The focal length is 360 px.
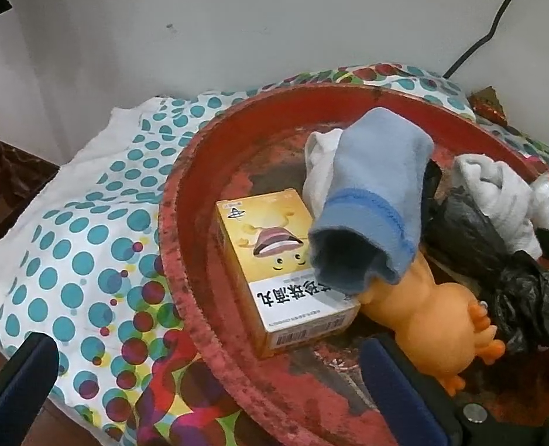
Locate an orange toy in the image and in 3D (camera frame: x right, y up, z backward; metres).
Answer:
(440, 319), at (0.079, -0.043, -0.152)

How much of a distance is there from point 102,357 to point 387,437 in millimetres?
265

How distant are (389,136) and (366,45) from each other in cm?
35.1

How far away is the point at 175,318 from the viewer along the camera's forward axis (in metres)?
0.329

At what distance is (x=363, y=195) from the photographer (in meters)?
0.143

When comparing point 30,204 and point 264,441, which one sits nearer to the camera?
point 264,441

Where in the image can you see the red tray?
(178, 267)

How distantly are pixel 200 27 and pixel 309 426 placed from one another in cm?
57.6

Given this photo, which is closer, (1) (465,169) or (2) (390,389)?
(2) (390,389)

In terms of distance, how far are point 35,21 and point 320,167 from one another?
836 millimetres

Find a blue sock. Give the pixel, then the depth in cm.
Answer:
(372,208), 13.9 cm

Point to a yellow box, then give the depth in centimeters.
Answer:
[277,270], 17.9 centimeters

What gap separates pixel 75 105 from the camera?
0.778 metres

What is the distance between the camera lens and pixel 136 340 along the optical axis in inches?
12.28

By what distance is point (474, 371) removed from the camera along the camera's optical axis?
0.595 feet

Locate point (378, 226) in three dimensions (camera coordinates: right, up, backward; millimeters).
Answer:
(40, -1, -135)

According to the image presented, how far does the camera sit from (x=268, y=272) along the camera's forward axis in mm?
178

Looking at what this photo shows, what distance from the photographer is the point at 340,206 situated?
0.146 metres

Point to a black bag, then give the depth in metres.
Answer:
(504, 273), 0.160 metres

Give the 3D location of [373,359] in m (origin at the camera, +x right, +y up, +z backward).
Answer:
(0.032, -0.041, -0.102)

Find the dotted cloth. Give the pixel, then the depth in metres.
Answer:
(89, 239), 0.334 metres

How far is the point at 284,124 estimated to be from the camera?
314 mm

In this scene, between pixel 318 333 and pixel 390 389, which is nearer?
pixel 390 389
